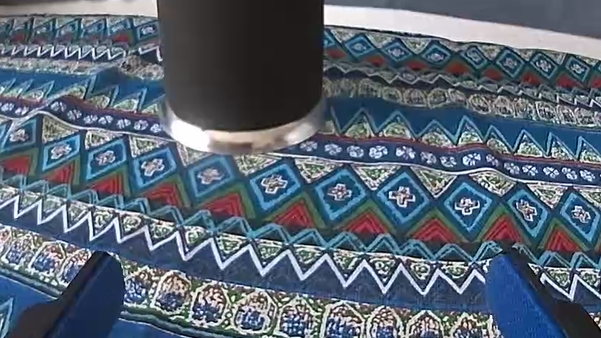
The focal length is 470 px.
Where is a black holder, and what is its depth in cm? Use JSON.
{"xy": [241, 7], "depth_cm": 25.4}
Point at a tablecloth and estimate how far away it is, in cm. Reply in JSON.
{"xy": [454, 230], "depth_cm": 23.5}
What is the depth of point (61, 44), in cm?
44.3
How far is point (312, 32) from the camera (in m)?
0.287
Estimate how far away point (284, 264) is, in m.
0.213
